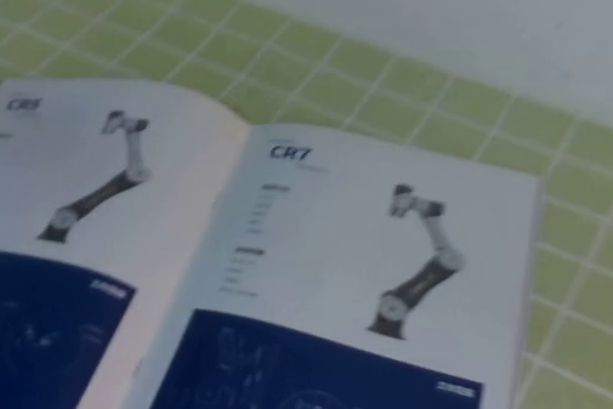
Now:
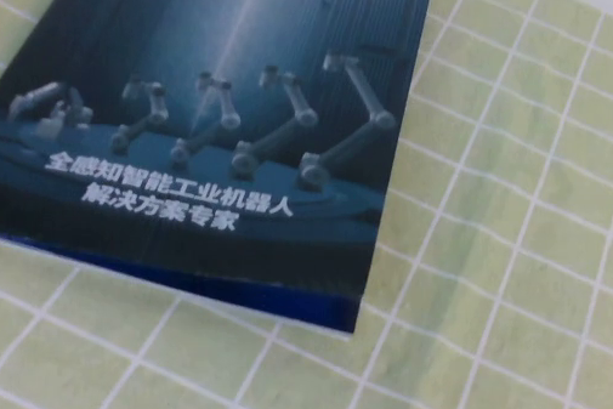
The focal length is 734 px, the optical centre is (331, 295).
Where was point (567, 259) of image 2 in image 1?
out of view
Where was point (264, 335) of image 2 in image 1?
out of view
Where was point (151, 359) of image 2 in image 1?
out of view
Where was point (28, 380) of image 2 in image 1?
out of view
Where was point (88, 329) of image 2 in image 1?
out of view
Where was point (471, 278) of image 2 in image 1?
out of view
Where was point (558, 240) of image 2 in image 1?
out of view
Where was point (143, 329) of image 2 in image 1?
out of view
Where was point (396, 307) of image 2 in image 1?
out of view
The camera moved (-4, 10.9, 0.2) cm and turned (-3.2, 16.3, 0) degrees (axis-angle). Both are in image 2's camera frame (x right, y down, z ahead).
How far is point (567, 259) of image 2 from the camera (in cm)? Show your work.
Match in image 1: out of view, so can't triangulate
Depth by eye ≈ 41.3 cm
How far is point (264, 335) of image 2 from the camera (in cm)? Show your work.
Match in image 1: out of view, so can't triangulate
Depth by eye ≈ 35.0 cm
